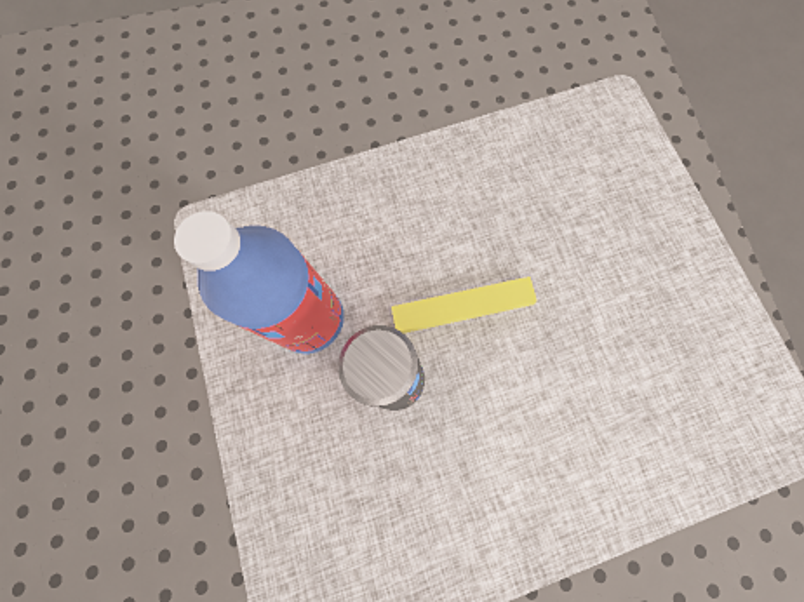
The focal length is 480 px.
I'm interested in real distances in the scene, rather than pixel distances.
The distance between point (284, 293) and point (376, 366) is 0.076 m.
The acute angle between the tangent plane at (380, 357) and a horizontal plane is 0°.
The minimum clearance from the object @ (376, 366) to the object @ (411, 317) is 0.016 m.
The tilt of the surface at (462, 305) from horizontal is 0°.
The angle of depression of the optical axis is 75°.
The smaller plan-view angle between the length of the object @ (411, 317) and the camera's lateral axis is 11°.
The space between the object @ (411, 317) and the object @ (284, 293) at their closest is 0.047 m.
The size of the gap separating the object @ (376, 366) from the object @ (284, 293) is 0.043 m.
